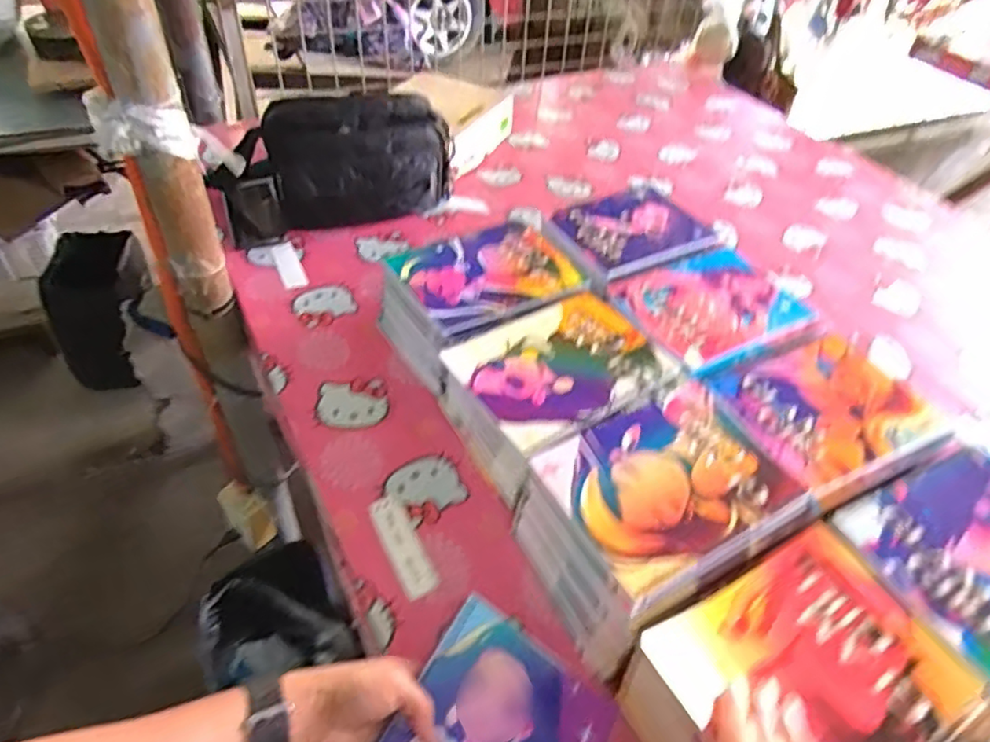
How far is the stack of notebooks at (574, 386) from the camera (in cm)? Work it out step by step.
Endpoints: (465, 441), (623, 314)
Real size ≈ 21.8 cm
Size in pixels = √((623 − 465)² + (441 − 314)²) = 203 px
Focal length ≈ 610 px
Depth = focal length × real size ÷ size in pixels = 610 × 21.8 ÷ 203 = 65.5 cm
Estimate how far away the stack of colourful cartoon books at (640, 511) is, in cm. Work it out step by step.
Endpoints: (544, 589), (740, 423)
Real size ≈ 23.6 cm
Size in pixels = √((740 − 544)² + (589 − 423)²) = 257 px
Depth = focal length × real size ÷ size in pixels = 610 × 23.6 ÷ 257 = 56.0 cm
